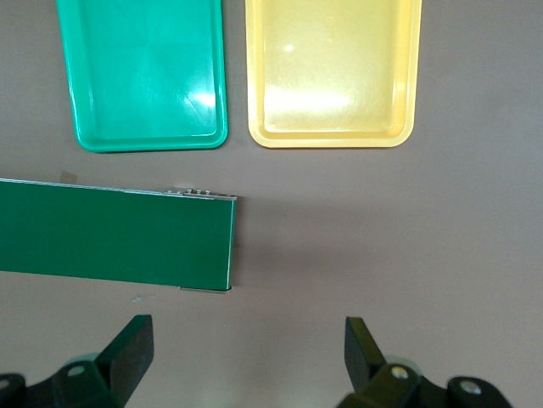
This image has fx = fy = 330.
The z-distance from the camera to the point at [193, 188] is 57.2 cm.
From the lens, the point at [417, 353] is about 62.3 cm away.
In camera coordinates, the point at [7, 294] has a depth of 61.4 cm.
